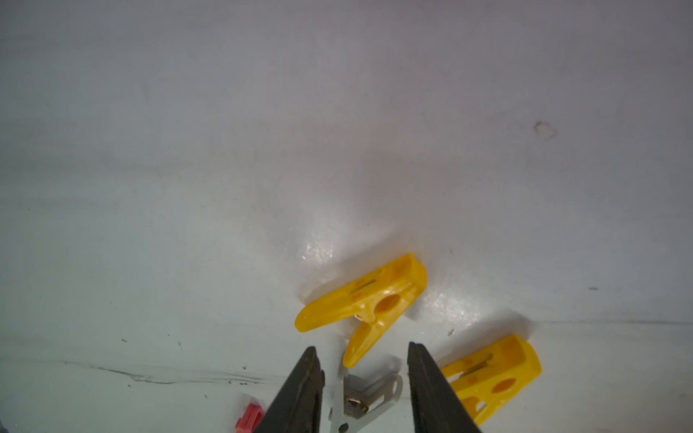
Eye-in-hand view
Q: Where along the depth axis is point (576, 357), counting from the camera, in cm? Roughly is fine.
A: 10 cm
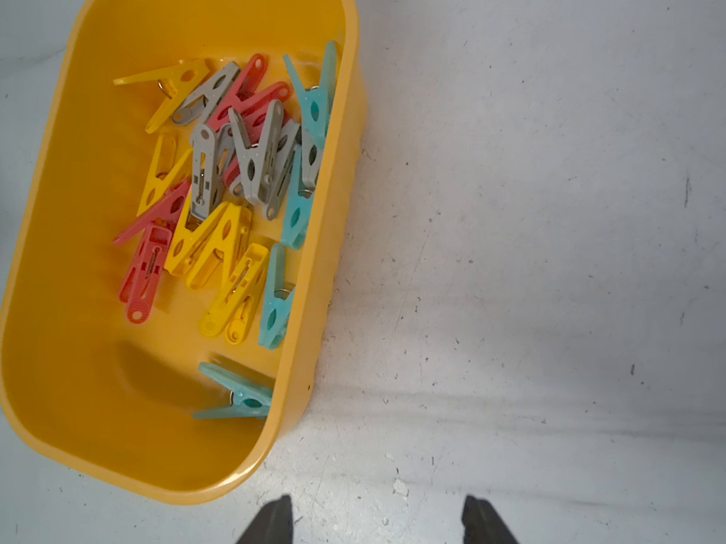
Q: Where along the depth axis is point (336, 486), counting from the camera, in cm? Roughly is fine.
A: 21 cm
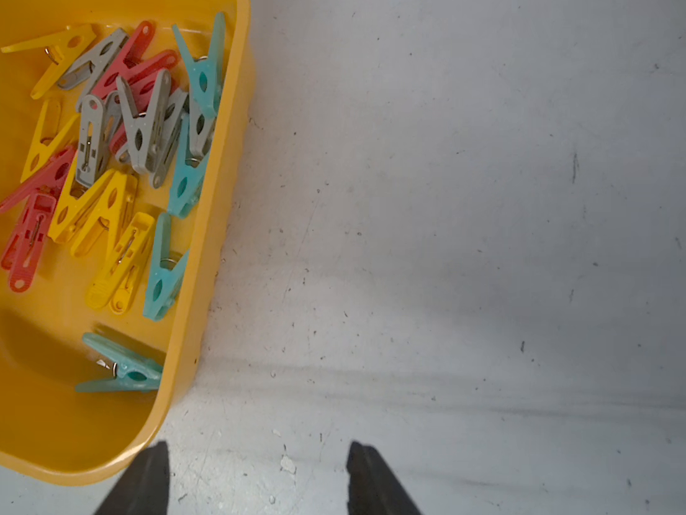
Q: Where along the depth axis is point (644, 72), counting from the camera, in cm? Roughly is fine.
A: 23 cm
